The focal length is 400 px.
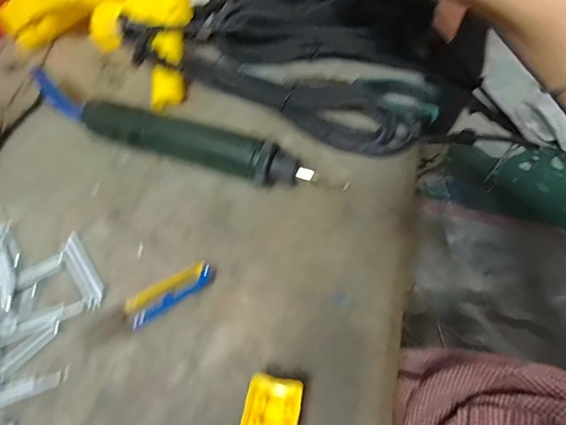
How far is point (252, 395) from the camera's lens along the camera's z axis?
24.3 centimetres

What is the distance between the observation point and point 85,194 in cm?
35.4

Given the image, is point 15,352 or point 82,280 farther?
point 82,280

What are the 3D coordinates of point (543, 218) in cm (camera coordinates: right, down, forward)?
(92.2, 2.2, 140.6)

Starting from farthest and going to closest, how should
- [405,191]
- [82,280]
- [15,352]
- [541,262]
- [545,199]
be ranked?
[545,199]
[541,262]
[405,191]
[82,280]
[15,352]

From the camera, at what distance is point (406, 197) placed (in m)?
0.360

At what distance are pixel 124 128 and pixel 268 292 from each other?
0.192 metres

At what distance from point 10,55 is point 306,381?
0.483 m

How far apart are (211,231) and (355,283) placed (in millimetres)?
126

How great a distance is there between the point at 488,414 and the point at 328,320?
0.708ft

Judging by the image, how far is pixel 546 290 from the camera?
1205 millimetres

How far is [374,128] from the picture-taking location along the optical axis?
39.9 cm

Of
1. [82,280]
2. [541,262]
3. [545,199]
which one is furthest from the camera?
[545,199]

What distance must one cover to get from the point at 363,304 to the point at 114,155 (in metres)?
0.262

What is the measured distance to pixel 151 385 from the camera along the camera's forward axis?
0.882 feet

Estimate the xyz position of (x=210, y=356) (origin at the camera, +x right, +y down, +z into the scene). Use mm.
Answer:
(-51, 101, 281)

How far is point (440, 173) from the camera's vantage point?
140.2 centimetres

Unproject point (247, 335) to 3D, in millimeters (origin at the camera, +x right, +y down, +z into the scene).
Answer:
(-26, 89, 289)

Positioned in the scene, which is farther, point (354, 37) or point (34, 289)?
point (354, 37)

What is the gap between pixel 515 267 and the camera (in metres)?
1.250

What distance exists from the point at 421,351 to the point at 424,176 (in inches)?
39.95

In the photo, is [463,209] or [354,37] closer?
[354,37]

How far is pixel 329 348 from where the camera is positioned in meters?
0.285
